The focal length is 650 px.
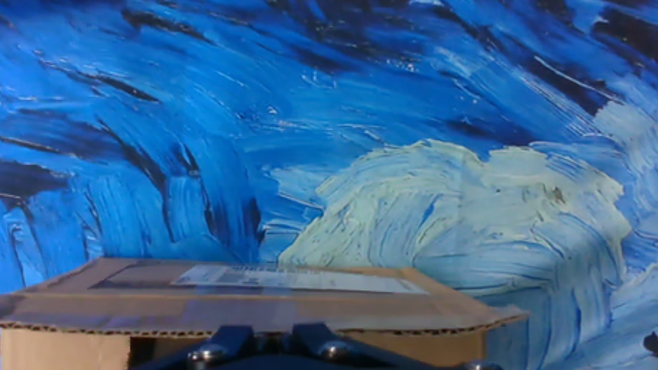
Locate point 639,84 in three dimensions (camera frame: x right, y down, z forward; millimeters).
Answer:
(202, -66, 440)

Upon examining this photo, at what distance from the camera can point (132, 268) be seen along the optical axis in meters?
0.358

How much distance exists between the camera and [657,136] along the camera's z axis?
1.447 feet

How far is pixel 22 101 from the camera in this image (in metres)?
0.414

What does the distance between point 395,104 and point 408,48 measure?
0.038m

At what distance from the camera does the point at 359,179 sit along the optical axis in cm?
42.8

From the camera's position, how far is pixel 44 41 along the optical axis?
16.35 inches

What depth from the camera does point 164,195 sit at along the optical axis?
1.379 feet

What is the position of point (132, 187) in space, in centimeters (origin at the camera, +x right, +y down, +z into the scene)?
(-12.8, 0.2, 41.9)

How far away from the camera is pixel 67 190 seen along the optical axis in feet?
1.364

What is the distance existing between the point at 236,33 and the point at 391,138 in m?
0.123

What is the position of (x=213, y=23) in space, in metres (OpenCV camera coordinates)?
(-0.076, -0.106, 0.423)

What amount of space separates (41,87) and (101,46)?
0.048 meters

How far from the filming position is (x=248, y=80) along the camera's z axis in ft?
1.389

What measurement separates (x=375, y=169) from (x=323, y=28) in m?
0.100

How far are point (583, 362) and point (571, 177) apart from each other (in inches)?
4.59

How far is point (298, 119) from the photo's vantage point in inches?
16.78

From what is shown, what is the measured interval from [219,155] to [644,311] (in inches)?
11.36
